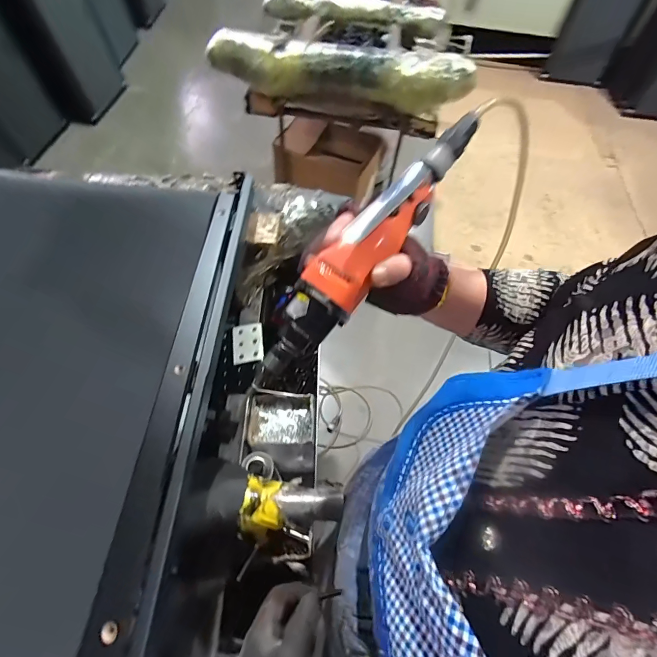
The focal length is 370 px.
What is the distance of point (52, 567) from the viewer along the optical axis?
51.2 centimetres

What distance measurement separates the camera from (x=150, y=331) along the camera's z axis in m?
0.683

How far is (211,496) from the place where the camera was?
45.4 centimetres

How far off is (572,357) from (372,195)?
196.0cm

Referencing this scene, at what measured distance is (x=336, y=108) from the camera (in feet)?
4.794

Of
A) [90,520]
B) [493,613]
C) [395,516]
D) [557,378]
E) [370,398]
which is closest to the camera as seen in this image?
[493,613]

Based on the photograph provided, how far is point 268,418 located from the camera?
2.245ft

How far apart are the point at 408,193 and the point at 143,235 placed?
510mm

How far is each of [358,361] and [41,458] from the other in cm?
111.9

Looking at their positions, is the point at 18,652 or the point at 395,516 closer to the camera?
the point at 395,516

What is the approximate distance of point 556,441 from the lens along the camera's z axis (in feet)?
0.706

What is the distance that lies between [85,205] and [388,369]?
120.1 cm

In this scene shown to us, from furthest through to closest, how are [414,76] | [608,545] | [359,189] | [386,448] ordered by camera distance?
1. [359,189]
2. [414,76]
3. [386,448]
4. [608,545]

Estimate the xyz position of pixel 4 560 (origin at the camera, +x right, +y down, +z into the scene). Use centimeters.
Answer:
(-42.9, 30.8, 49.3)

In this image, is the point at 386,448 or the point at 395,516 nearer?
the point at 395,516

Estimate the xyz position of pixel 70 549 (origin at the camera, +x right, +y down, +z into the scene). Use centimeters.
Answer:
(-37.4, 32.1, 53.8)

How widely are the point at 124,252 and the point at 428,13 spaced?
1.666m

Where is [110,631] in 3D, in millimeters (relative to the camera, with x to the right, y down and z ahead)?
(-190, 265, 321)

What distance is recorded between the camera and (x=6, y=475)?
0.556m

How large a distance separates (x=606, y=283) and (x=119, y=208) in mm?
668

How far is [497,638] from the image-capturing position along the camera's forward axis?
18.7 centimetres

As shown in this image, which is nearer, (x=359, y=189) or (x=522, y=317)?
(x=522, y=317)

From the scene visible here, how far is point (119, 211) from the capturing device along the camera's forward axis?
62.5cm
